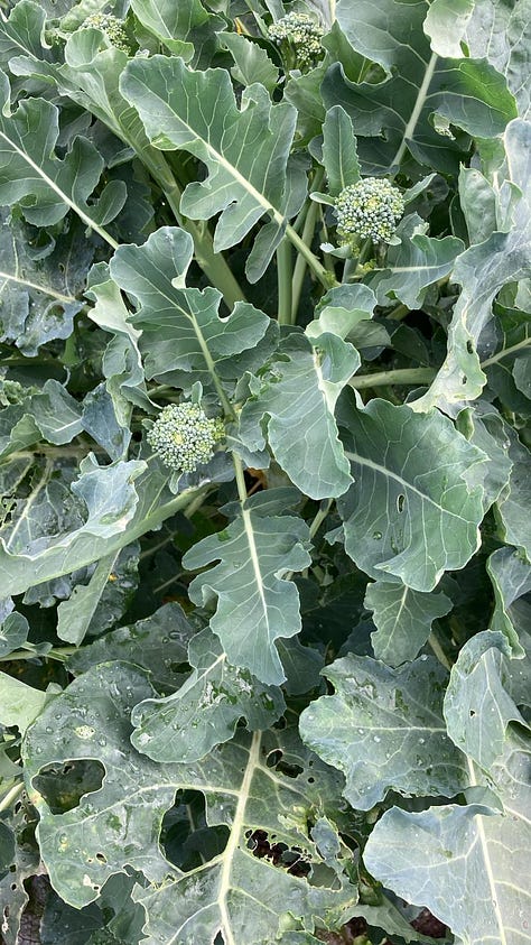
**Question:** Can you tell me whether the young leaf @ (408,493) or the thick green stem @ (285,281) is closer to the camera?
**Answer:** the young leaf

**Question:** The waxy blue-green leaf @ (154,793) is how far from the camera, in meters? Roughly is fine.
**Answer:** 0.89 meters

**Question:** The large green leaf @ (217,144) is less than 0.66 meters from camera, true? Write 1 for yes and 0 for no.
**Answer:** 0

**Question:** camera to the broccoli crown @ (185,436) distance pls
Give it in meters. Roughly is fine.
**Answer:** 0.83 meters

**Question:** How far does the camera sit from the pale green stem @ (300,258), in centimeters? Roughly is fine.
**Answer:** 95 centimeters

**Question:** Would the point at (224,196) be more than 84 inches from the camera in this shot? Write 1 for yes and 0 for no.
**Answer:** 0

